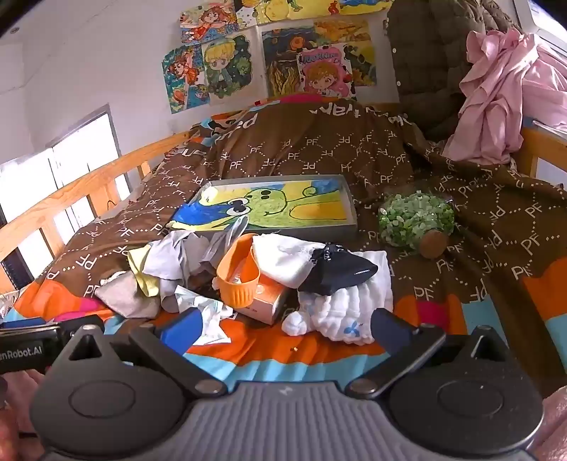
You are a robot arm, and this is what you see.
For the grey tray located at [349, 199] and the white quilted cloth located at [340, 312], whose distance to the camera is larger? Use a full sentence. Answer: As for the grey tray located at [349, 199] and the white quilted cloth located at [340, 312], the farther away is the grey tray.
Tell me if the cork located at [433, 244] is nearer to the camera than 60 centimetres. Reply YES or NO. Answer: YES
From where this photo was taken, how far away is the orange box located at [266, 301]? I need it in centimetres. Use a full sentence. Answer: Seen from the camera, the orange box located at [266, 301] lies at a depth of 31.4 centimetres.
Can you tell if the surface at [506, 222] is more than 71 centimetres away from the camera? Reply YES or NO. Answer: NO
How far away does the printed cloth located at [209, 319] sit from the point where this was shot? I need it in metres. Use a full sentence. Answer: The camera is separated from the printed cloth located at [209, 319] by 0.270 metres.
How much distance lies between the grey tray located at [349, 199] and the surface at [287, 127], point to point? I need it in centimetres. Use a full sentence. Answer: In the real scene, the grey tray located at [349, 199] and the surface at [287, 127] are separated by 37.9 centimetres, point to point.
